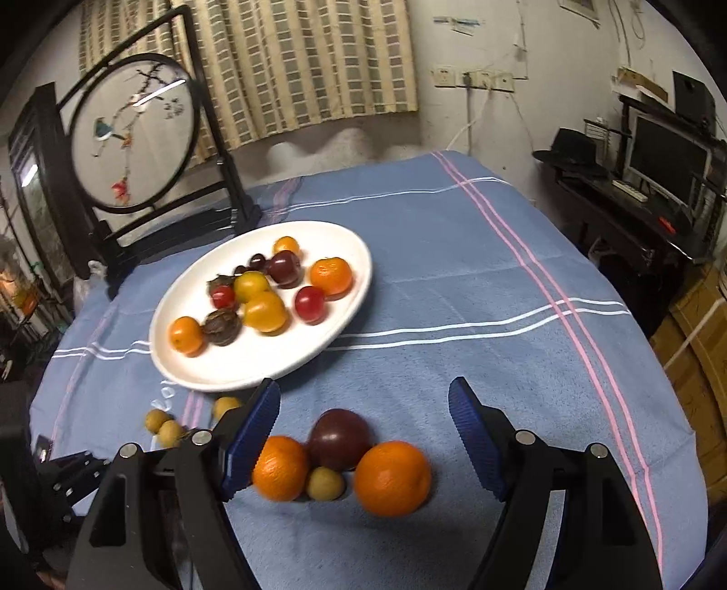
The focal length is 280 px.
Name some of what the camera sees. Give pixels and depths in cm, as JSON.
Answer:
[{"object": "dark purple fruit", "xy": [338, 438], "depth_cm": 14.6}]

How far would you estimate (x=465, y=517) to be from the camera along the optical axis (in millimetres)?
124

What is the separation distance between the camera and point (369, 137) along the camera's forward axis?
3.031ft

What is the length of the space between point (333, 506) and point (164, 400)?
197 millimetres

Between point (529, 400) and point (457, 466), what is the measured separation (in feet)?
0.233

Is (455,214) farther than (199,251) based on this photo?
No

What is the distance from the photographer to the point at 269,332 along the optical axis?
0.838ft

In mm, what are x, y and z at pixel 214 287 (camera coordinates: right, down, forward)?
(-174, -25, 289)

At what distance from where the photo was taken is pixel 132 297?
36.5 cm

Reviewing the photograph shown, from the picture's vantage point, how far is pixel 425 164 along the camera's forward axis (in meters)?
0.539

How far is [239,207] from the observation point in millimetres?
401

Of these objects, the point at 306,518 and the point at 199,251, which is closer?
the point at 306,518

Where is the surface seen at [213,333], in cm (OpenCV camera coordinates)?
(-14.3, 2.3, 23.8)

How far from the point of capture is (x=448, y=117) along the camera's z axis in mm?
855

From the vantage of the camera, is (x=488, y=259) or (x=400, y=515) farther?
(x=488, y=259)

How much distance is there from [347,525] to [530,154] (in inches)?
52.31

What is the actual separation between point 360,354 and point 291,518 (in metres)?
0.140

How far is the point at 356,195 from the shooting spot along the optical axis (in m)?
0.467
